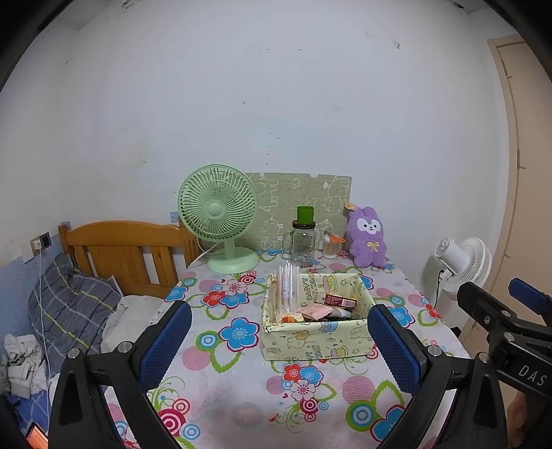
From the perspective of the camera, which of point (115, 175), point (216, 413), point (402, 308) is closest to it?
point (216, 413)

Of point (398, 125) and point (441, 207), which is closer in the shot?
point (398, 125)

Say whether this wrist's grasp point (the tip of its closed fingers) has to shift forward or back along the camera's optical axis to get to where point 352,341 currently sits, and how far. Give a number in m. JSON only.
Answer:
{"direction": "forward", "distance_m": 0.183}

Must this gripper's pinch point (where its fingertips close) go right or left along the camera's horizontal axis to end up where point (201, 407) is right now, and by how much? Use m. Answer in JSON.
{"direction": "left", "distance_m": 0.119}

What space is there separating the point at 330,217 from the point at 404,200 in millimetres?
329

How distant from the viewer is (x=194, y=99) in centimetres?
60.5

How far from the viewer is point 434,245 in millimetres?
811

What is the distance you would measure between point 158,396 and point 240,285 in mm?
373

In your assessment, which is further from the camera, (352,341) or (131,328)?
(131,328)

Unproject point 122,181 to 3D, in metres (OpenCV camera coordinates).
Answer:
(-0.665, -0.255, 0.705)

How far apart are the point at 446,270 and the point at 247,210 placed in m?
0.827

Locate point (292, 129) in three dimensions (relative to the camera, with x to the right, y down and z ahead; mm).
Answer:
(48, -386, 659)

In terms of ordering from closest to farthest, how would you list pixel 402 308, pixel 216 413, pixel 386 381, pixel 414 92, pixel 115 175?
pixel 216 413, pixel 386 381, pixel 402 308, pixel 414 92, pixel 115 175

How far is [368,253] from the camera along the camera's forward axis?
25.85 inches

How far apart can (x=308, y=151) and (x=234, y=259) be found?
1.465ft

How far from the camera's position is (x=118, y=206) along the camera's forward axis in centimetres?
74.2

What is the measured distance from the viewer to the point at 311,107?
0.628 metres

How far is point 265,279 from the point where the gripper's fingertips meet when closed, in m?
0.487

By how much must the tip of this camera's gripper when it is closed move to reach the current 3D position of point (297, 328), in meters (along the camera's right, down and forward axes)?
(0.029, 0.095, 0.167)

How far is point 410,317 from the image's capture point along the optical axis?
16.66 inches

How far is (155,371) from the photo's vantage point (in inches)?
2.56

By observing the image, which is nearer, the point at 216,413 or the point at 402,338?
the point at 402,338

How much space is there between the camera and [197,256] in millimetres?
780

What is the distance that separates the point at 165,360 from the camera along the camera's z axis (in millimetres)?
76

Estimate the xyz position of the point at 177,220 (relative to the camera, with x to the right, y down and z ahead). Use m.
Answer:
(-0.390, -0.083, 0.758)

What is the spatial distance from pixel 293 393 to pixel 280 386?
2.6 centimetres

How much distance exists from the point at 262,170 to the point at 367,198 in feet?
1.333
